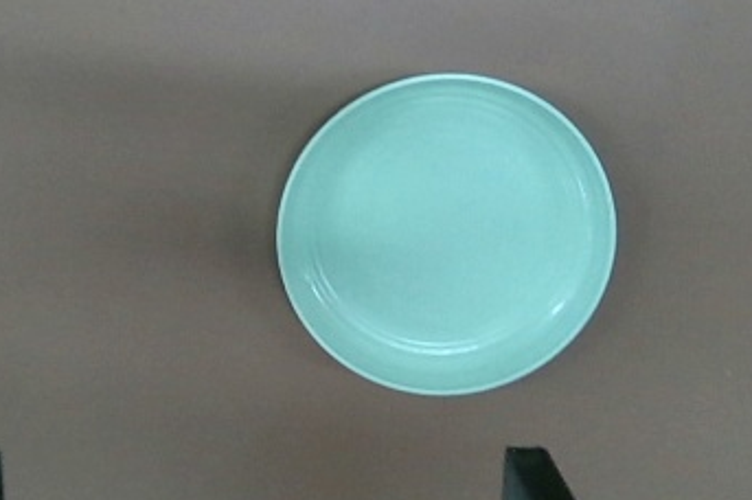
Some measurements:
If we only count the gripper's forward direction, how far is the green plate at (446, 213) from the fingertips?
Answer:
14 inches.
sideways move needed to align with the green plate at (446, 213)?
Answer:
4 inches to the right.
